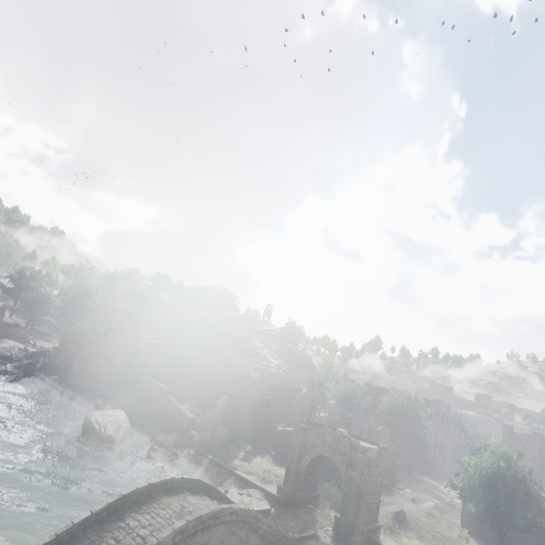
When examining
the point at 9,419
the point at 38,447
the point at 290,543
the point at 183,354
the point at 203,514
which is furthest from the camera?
the point at 183,354

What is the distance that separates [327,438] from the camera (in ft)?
97.8

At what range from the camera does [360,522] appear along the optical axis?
79.4 feet

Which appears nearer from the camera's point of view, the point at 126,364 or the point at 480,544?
the point at 480,544

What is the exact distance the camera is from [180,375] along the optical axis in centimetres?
5769

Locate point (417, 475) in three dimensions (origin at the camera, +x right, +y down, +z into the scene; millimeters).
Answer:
(25041, 35121, 61848)

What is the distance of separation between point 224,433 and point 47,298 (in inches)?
2348

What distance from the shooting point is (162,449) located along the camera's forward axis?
35.5 metres

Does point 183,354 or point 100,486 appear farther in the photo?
point 183,354

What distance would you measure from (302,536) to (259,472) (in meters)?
12.7

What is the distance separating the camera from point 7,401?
4041 cm

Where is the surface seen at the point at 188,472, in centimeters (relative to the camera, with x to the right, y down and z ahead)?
(-772, 1835, 3302)

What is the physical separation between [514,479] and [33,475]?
3612 cm

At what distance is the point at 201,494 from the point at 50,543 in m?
8.10

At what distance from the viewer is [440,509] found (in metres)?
41.2

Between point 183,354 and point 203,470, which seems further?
point 183,354

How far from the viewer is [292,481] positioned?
3009 centimetres

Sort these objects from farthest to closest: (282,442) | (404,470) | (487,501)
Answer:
(404,470) > (282,442) > (487,501)

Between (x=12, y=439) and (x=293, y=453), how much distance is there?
24.8 meters

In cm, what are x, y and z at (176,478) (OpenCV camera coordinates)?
(-526, 1130, 1970)

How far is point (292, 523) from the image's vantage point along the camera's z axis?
26294 millimetres

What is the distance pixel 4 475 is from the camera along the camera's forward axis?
82.8 feet

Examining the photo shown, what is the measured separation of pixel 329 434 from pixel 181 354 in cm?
4083
